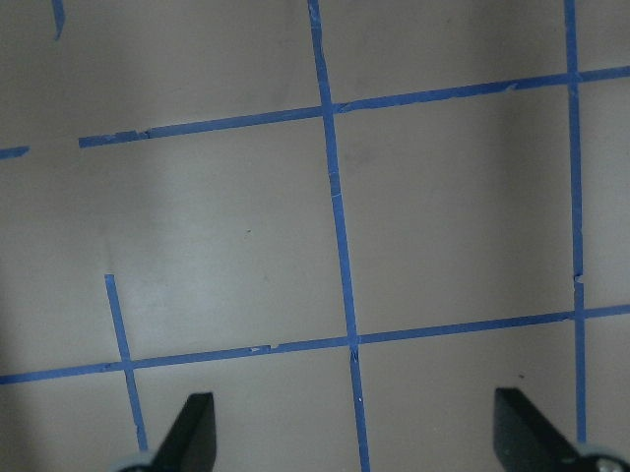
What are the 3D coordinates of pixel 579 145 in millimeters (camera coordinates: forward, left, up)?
(450, -258, 90)

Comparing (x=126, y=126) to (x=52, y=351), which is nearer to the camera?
(x=126, y=126)

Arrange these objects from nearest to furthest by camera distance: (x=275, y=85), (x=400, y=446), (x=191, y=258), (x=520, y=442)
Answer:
(x=520, y=442), (x=275, y=85), (x=191, y=258), (x=400, y=446)

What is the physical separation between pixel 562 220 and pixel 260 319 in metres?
0.327

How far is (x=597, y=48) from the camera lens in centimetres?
43.4

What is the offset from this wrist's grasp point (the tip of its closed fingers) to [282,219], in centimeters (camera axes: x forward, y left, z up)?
(30.8, 4.8, 7.4)

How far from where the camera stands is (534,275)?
1.556 feet

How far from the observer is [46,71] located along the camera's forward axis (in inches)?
17.59

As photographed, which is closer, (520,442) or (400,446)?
(520,442)

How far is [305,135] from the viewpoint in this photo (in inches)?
17.85

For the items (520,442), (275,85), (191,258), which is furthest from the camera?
(191,258)

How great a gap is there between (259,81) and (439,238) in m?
0.239

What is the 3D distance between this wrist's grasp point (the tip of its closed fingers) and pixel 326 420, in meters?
0.377

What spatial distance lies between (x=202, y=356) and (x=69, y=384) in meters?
0.154

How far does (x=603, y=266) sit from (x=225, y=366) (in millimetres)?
411

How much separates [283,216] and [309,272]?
0.065m

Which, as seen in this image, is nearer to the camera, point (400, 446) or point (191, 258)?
point (191, 258)

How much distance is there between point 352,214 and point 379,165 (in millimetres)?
56

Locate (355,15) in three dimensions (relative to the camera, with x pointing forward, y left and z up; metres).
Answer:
(0.433, -0.037, 0.209)

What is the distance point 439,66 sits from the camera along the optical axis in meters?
0.439

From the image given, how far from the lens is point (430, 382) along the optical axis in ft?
1.630

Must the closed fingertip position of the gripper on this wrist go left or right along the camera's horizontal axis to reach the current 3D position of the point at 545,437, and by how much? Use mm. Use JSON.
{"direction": "right", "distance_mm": 45}

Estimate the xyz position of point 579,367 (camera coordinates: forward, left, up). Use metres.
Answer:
(0.491, -0.282, -0.141)

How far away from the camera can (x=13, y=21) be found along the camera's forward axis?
1.440 ft

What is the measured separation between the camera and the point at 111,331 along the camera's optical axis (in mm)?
493

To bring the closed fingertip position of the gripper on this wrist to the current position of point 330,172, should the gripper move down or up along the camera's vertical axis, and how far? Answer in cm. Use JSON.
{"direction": "up", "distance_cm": 12.1}

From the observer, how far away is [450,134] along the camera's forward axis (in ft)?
1.478
